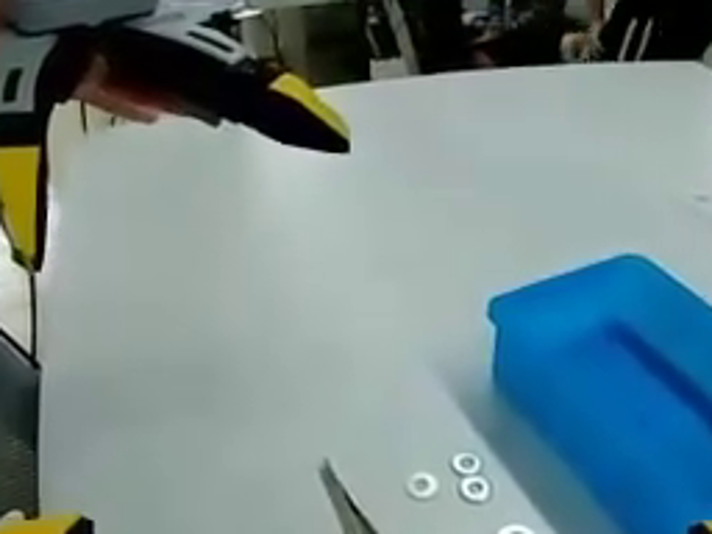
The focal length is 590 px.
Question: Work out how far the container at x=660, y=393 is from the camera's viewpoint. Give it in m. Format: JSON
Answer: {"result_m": 0.306}

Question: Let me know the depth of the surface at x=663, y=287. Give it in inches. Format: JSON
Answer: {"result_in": 12.7}

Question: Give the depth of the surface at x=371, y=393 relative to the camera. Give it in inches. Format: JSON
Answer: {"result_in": 12.8}

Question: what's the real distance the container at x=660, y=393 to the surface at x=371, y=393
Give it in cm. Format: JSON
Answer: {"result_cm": 17.1}

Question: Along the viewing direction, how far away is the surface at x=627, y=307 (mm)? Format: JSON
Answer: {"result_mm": 350}

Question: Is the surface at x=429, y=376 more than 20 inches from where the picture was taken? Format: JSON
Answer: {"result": false}

